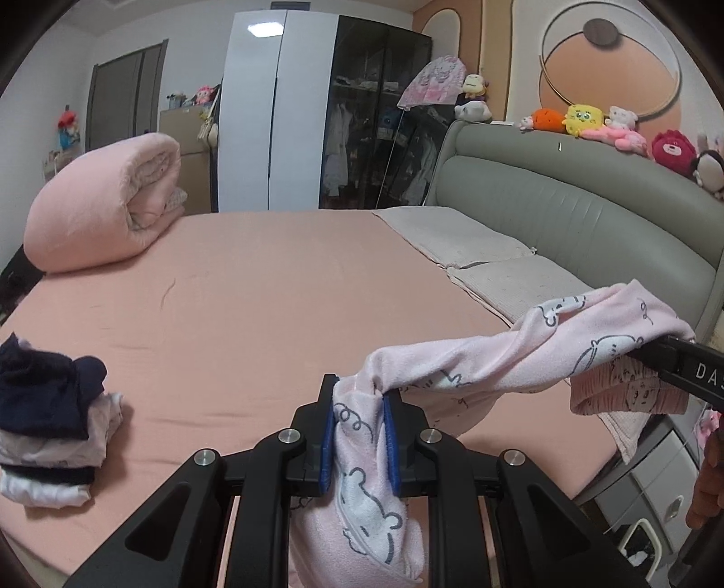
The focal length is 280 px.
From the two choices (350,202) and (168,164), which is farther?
(350,202)

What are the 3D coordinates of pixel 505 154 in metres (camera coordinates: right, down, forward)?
(0.672, -0.712, 1.009)

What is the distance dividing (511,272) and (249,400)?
74.8cm

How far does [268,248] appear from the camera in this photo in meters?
0.840

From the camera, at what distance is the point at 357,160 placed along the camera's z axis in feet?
6.262

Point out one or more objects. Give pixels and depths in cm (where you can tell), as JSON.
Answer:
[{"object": "pink bed", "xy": [252, 306], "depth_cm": 55.8}, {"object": "wardrobe", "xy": [325, 122], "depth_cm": 167.1}, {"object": "padded headboard", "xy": [565, 209], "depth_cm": 73.5}, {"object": "rolled pink duvet", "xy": [108, 203]}]

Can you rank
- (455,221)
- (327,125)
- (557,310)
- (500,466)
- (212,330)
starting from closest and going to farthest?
1. (500,466)
2. (557,310)
3. (212,330)
4. (455,221)
5. (327,125)

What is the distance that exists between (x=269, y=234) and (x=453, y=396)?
97.3 cm

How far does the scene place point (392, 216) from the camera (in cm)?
120.9

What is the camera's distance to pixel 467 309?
647mm

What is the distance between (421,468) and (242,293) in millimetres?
606

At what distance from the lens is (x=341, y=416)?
9.4cm

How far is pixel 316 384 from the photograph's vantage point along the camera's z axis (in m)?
0.401

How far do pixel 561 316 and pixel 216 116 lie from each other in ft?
7.085

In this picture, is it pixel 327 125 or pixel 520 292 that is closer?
pixel 520 292

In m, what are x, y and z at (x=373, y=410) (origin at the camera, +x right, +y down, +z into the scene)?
(0.005, 0.035, 0.094)

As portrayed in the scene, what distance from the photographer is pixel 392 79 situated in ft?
5.198

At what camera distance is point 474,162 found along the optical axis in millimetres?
1201
